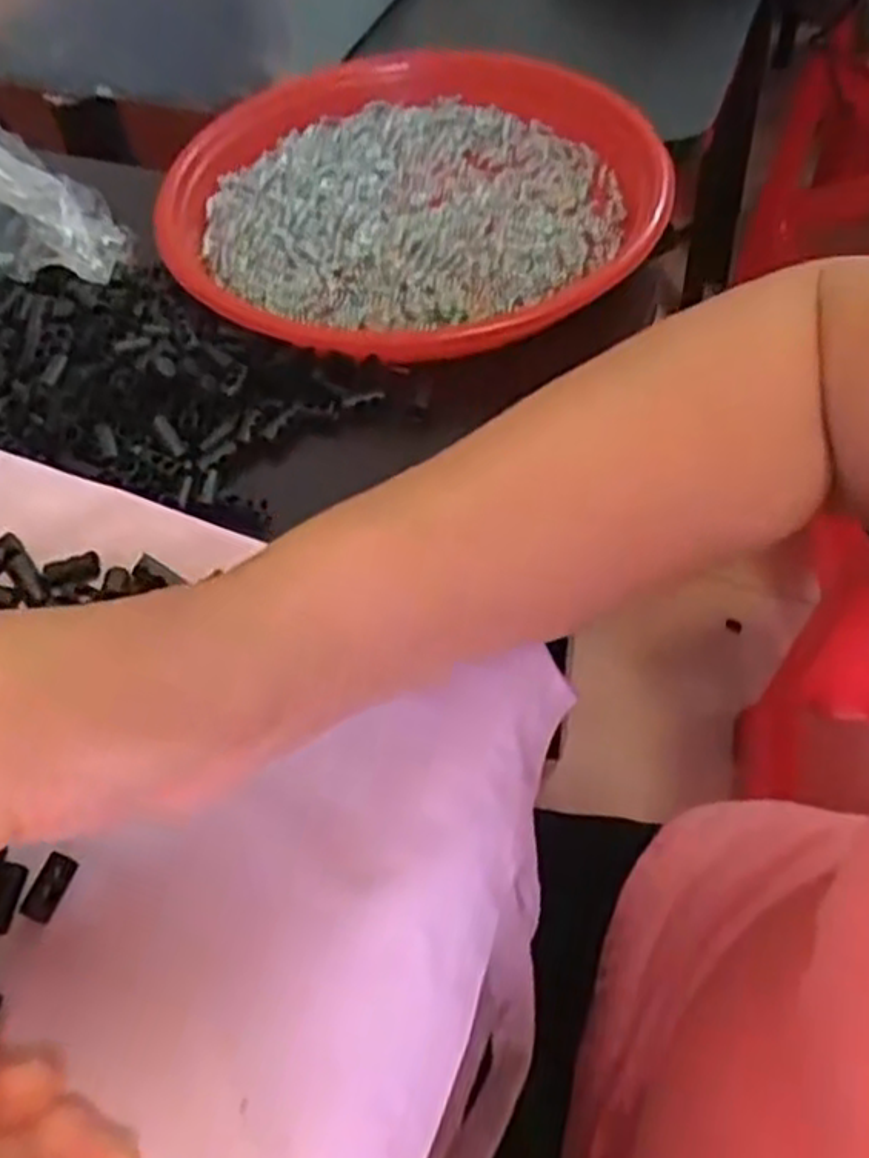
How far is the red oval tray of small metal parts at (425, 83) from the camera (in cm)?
50.1
